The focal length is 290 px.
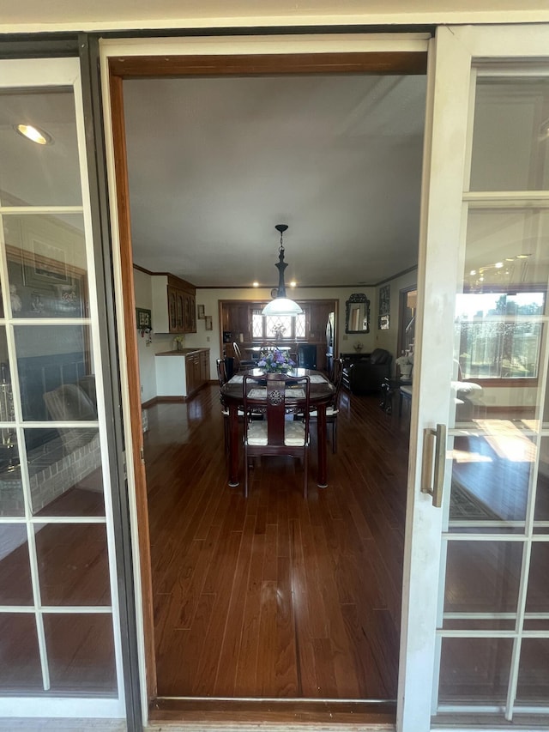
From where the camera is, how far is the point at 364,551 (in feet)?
6.19

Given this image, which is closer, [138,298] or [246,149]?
[246,149]

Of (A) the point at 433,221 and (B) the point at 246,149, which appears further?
(B) the point at 246,149

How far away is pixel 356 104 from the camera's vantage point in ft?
4.87

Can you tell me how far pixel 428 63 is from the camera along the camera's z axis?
0.85 metres

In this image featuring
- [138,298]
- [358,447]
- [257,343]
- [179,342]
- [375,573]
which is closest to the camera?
[375,573]

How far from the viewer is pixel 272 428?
2.43m

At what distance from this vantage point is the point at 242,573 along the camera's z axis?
1722 millimetres

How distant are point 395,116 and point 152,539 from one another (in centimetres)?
299

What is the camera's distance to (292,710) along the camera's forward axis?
1.09 m

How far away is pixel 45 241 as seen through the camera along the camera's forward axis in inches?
40.3

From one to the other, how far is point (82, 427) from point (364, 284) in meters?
7.27

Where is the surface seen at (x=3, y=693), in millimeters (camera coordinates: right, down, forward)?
(-1033, 1251, 1109)

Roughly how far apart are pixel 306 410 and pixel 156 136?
208 centimetres

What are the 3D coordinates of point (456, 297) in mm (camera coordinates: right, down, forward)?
(559, -210, 891)

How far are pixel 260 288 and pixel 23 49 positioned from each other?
6846 mm

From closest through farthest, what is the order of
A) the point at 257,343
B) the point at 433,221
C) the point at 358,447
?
the point at 433,221
the point at 358,447
the point at 257,343

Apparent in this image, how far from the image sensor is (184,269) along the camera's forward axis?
18.3 ft

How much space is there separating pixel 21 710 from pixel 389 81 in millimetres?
3028

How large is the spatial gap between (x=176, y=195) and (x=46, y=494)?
93.4 inches

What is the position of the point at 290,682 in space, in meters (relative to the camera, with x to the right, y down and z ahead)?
(0.06, 1.29, 1.18)

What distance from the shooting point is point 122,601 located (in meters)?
1.01

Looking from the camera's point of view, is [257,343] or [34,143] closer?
[34,143]
